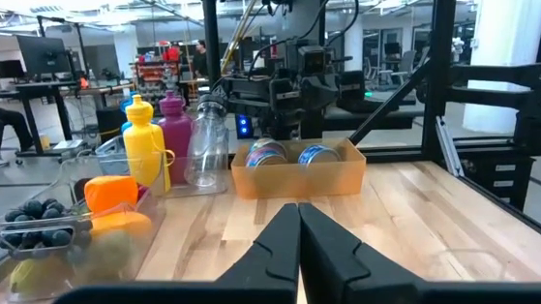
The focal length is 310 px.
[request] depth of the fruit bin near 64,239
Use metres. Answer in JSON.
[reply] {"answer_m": 0.332}
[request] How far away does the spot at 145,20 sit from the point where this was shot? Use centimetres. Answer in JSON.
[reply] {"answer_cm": 494.7}
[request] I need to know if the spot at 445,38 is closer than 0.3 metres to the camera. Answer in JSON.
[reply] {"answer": false}
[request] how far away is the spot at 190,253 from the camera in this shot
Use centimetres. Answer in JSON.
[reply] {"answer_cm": 43.1}
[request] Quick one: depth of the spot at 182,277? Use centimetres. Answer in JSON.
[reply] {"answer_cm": 38.3}
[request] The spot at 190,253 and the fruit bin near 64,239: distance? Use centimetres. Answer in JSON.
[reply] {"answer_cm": 15.5}
